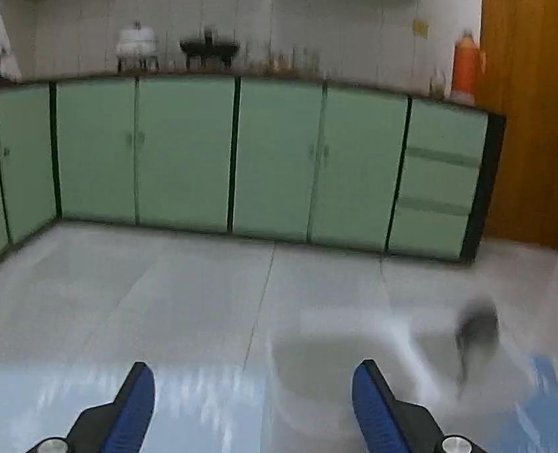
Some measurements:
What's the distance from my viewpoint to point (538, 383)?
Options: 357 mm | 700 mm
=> 357 mm
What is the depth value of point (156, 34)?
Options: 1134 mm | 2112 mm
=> 2112 mm
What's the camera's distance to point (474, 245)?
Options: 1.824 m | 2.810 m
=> 1.824 m
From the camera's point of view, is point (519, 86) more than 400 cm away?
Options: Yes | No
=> No
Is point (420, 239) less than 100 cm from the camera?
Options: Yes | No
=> No
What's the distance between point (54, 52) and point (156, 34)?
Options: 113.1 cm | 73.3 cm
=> 73.3 cm
